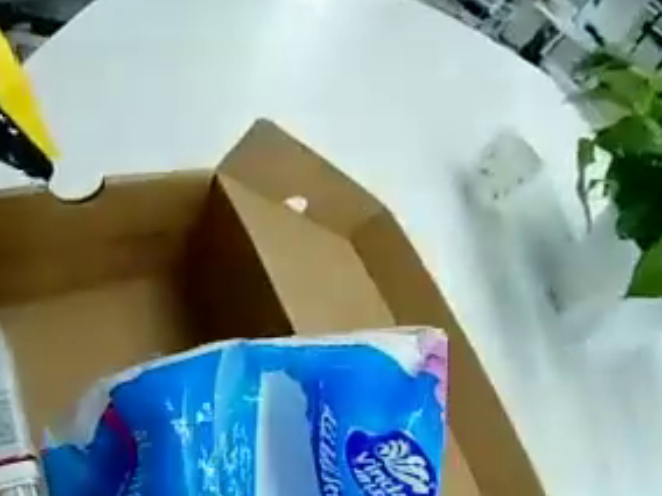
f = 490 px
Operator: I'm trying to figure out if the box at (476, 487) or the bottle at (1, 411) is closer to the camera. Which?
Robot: The bottle sits closer.
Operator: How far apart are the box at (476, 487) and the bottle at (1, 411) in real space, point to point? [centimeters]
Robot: Around 28.6 cm, point to point.
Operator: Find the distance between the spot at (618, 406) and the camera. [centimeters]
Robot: It's 45.1 cm away.
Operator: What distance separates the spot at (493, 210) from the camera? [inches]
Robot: It's roughly 22.7 in from the lens.
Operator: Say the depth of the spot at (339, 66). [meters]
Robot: About 0.676 m.
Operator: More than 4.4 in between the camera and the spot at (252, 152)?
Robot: Yes.
